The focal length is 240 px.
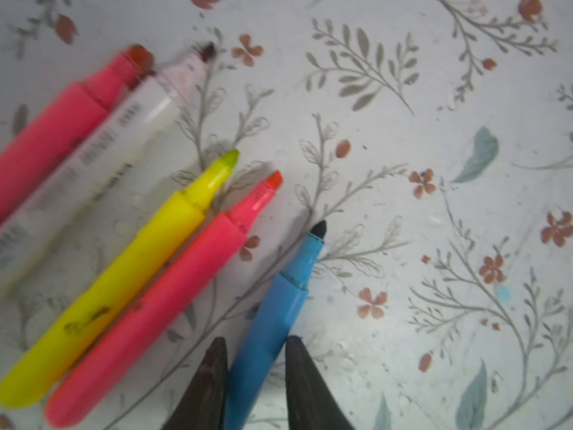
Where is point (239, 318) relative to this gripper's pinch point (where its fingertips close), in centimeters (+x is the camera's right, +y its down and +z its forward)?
(-0.9, -0.8, 0.9)

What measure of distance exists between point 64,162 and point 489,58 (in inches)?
7.14

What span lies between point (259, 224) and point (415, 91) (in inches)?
3.43

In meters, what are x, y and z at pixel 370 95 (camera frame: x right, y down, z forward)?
(0.036, -0.048, 0.108)

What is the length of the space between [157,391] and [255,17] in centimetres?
15.3

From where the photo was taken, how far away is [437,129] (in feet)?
0.38

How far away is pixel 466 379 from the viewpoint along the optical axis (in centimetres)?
12.1

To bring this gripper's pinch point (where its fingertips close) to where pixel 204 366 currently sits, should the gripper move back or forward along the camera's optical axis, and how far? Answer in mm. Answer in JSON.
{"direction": "back", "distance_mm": 21}

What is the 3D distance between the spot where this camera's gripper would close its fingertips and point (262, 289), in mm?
22

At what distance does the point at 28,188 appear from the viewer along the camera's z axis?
79 millimetres

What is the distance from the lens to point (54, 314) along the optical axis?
3.52 inches

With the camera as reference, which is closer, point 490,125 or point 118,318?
point 118,318

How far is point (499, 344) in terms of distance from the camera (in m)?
0.12

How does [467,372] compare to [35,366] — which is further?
[467,372]

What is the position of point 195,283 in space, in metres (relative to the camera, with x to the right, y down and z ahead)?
(-0.035, 0.025, 0.089)

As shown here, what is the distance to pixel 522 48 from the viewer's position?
0.392ft

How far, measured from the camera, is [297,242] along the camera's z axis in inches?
4.15

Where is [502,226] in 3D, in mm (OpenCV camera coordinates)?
(97, 5, 121)

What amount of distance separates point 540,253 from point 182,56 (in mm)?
179

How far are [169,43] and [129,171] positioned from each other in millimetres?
51

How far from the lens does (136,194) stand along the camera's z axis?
0.09 m

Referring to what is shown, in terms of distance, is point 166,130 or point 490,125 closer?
point 166,130

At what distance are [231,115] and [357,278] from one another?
0.281 ft

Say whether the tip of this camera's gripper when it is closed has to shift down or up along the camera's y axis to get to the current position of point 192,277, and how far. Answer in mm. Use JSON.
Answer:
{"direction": "up", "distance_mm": 28}

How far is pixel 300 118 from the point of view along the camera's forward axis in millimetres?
104
